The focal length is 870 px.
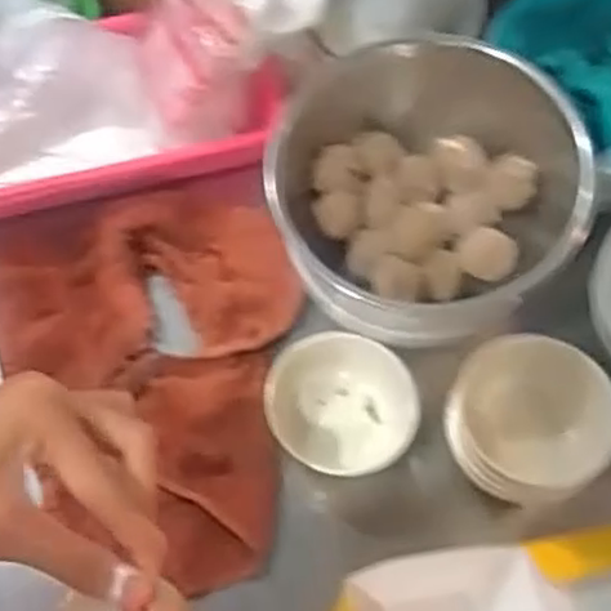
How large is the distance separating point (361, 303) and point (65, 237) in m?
0.229

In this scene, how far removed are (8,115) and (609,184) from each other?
43.7 centimetres

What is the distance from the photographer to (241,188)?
2.249 feet

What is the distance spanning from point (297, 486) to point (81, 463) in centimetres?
26.0

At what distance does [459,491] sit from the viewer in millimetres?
573

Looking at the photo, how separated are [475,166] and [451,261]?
65 mm

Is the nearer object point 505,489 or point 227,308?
point 505,489

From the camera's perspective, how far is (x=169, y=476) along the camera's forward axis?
560 millimetres

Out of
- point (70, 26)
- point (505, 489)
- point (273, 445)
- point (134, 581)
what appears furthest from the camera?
point (70, 26)

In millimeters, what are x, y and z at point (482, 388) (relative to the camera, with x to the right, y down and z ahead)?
(108, 51, 532)

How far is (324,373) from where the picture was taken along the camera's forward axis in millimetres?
590

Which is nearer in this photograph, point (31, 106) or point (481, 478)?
point (481, 478)

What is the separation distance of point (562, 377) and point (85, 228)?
1.140ft

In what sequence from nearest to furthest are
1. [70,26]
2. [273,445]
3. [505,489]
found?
[505,489]
[273,445]
[70,26]

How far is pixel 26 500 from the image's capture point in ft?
1.084

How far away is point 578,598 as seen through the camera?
0.511 metres

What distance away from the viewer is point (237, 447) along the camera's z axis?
22.17 inches

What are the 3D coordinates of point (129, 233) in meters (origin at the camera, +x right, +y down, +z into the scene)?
(-0.125, -0.051, 0.617)

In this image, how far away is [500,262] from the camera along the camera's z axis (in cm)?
57.5

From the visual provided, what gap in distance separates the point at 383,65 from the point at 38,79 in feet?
0.846

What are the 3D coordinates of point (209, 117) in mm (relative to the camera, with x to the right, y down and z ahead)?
(-70, -135, 632)

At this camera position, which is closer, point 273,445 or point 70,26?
point 273,445

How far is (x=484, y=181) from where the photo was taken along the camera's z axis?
0.586 m
